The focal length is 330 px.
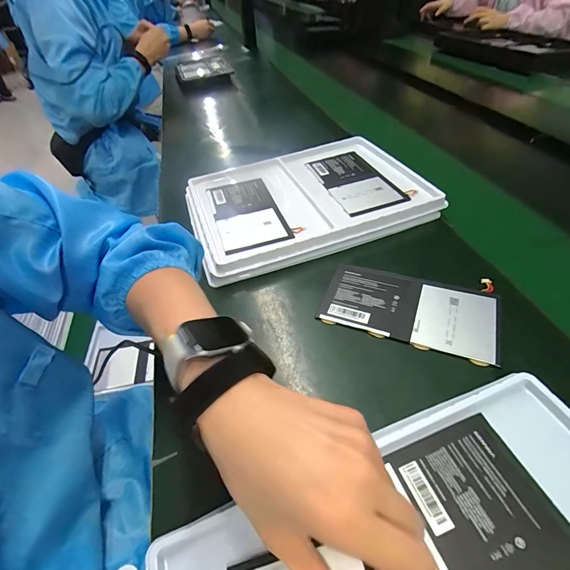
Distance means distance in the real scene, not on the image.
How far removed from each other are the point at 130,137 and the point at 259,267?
91.4 cm

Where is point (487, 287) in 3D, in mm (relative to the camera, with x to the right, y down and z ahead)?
(222, 3, 364)

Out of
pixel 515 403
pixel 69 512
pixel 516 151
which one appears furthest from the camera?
pixel 516 151

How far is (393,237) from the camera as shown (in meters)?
0.47

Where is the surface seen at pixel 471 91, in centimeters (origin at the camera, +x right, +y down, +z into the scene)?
(67.7, -70.3, 121.0)

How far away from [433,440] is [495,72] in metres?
1.21

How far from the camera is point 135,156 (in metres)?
1.06

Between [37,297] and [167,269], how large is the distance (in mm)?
96

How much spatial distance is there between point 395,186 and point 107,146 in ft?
3.19

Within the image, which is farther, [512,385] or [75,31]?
[75,31]

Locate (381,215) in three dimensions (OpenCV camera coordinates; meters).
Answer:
(0.127, -0.091, 0.438)

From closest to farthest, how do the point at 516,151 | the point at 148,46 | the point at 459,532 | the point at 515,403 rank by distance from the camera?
the point at 459,532 → the point at 515,403 → the point at 516,151 → the point at 148,46

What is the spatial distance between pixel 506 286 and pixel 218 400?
33.2 cm

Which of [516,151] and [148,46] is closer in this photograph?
[516,151]

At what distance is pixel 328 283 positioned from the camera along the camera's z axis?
391mm

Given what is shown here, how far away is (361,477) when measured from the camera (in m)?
0.16

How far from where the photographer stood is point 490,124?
747mm

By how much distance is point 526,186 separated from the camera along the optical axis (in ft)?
2.48

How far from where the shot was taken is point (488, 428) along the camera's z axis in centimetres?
25.7

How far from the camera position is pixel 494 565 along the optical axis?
0.666 ft

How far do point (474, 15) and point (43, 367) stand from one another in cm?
203.3

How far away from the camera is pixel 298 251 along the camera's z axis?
41.5 cm

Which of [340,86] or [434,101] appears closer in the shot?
[434,101]
